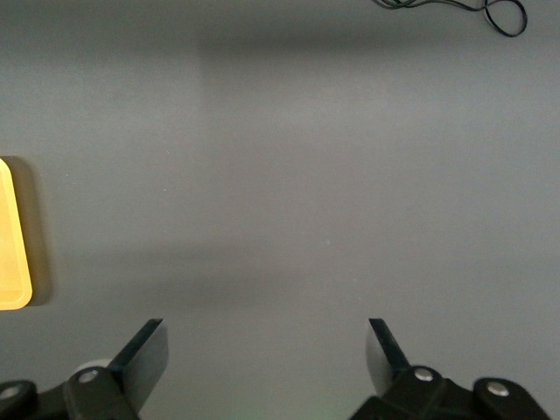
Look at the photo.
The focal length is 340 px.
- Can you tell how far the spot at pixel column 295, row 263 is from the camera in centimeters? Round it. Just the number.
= 60
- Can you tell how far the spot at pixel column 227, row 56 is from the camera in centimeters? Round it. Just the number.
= 54
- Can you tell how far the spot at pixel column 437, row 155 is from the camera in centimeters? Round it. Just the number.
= 57
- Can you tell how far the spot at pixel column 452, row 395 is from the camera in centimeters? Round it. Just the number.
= 10
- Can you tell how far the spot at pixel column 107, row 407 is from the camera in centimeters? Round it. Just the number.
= 9
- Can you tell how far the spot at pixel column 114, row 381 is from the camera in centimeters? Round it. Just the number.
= 11
